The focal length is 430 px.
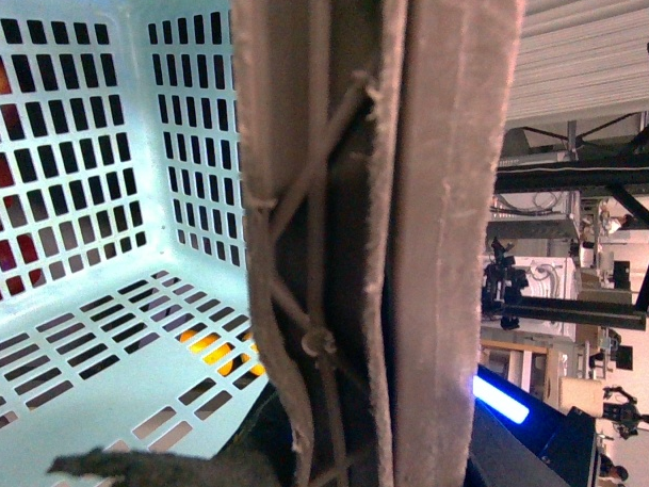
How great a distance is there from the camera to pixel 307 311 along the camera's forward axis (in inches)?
3.02

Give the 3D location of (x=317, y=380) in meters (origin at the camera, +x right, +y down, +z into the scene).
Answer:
(-0.001, 0.025, 0.077)

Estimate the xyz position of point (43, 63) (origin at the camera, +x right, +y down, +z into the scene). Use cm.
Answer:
(-17.4, -11.2, 26.1)

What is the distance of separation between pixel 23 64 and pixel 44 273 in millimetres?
138

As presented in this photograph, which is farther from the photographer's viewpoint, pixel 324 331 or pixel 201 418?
pixel 201 418

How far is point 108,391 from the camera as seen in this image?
0.253 meters

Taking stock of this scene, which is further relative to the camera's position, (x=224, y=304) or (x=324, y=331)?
(x=224, y=304)

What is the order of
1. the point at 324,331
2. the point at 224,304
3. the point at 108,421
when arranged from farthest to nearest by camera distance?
1. the point at 224,304
2. the point at 108,421
3. the point at 324,331

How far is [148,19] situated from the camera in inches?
11.16

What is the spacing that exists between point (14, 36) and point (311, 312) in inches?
11.09

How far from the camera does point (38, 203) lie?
282mm

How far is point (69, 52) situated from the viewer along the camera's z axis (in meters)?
0.271

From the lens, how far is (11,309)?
28.7 centimetres

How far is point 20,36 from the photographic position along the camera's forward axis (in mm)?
250

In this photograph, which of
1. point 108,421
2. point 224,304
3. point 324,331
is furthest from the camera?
point 224,304

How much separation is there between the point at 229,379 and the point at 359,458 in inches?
7.97

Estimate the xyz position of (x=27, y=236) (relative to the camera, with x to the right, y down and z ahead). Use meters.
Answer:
(-0.202, -0.005, 0.284)

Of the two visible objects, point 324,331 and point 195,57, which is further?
point 195,57

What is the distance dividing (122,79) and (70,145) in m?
0.059

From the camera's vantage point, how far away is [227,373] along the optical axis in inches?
10.73

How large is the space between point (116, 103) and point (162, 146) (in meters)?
0.043

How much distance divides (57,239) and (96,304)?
5.8 centimetres

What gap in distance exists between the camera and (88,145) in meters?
0.296
